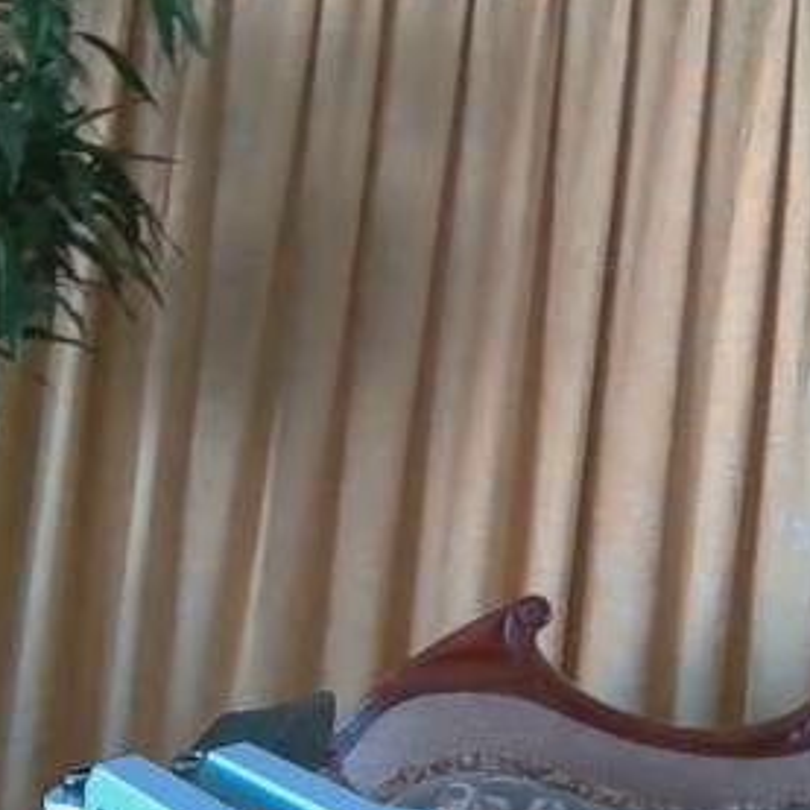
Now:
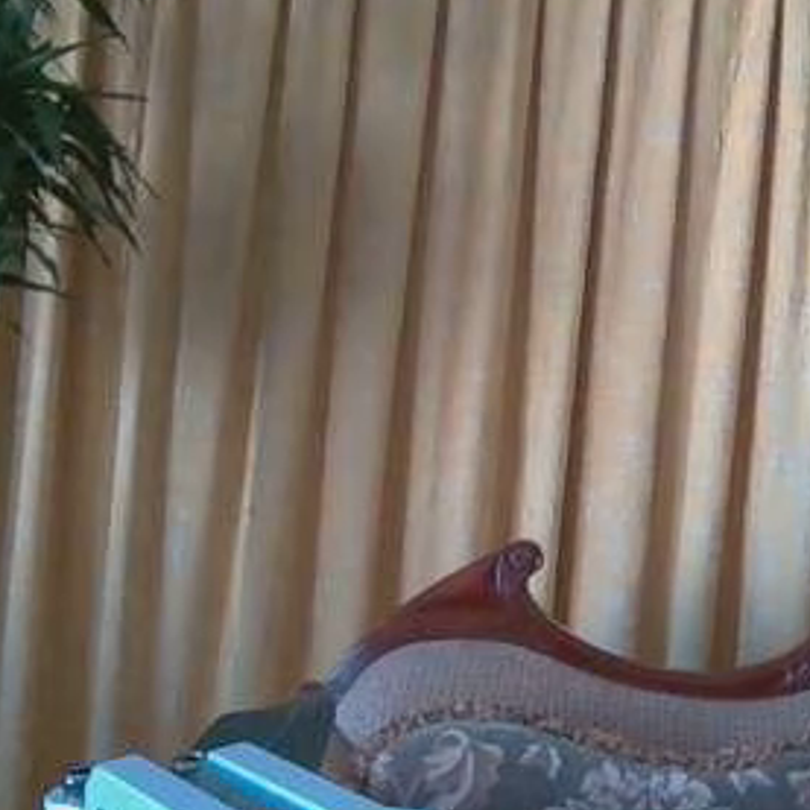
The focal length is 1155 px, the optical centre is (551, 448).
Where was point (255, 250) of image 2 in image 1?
[276, 307]
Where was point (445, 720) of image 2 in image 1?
[452, 772]
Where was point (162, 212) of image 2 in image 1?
[185, 269]
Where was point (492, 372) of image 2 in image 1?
[505, 430]
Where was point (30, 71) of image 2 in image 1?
[65, 134]
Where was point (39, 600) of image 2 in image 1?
[53, 648]
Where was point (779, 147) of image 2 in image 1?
[788, 214]
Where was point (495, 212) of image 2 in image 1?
[510, 273]
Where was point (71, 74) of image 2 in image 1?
[103, 136]
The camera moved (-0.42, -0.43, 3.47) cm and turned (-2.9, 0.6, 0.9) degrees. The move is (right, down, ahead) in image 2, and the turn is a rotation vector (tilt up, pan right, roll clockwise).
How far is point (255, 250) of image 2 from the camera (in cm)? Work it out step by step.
Same point in image 1: (276, 307)
Lens distortion: small
Corrected for the turn = (276, 307) rotated by (2.9, -0.6, -0.9) degrees = (258, 251)
Disparity in x = 258 − 255 = 3 px, too small to triangulate
Estimated depth ≈ 239.6 cm
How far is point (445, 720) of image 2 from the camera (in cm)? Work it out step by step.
Same point in image 1: (452, 772)
Lens distortion: small
Corrected for the turn = (452, 772) rotated by (2.9, -0.6, -0.9) degrees = (446, 712)
Disparity in y = 712 − 720 = -8 px, too small to triangulate
Estimated depth ≈ 161.3 cm
